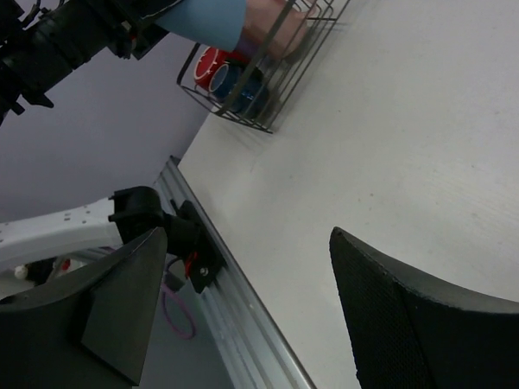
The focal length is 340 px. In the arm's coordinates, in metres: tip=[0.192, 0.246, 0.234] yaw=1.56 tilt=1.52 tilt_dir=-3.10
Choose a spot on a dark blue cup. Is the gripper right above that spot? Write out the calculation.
Dark blue cup: at (251, 101)
Going straight down, the gripper lands at: (452, 315)
Error right in the image ≈ -0.147 m
Error up in the image ≈ 0.320 m
Image right, in the arm's axes = (cos(yaw), sin(yaw)) = (cos(1.56), sin(1.56)) = (0.011, 1.000)
Image up, in the arm's axes = (-sin(yaw), cos(yaw)) = (-1.000, 0.011)
Move = error right · image right + error up · image up = -0.147 · (0.011, 1.000) + 0.320 · (-1.000, 0.011) = (-0.322, -0.143) m
Target = tip + move = (0.192, 0.246) + (-0.322, -0.143) = (-0.130, 0.103) m
Distance to move = √((-0.322)² + (-0.143)²) = 0.352 m
Lined up (within 0.02 m)? 0.352 ≥ 0.02, so no
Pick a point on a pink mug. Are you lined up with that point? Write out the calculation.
Pink mug: at (266, 2)
Going straight down, the gripper lands at: (452, 315)
Error right in the image ≈ -0.067 m
Error up in the image ≈ 0.433 m
Image right, in the arm's axes = (cos(yaw), sin(yaw)) = (cos(1.56), sin(1.56)) = (0.011, 1.000)
Image up, in the arm's axes = (-sin(yaw), cos(yaw)) = (-1.000, 0.011)
Move = error right · image right + error up · image up = -0.067 · (0.011, 1.000) + 0.433 · (-1.000, 0.011) = (-0.434, -0.062) m
Target = tip + move = (0.192, 0.246) + (-0.434, -0.062) = (-0.242, 0.184) m
Distance to move = √((-0.434)² + (-0.062)²) = 0.438 m
Lined up (within 0.02 m)? 0.438 ≥ 0.02, so no
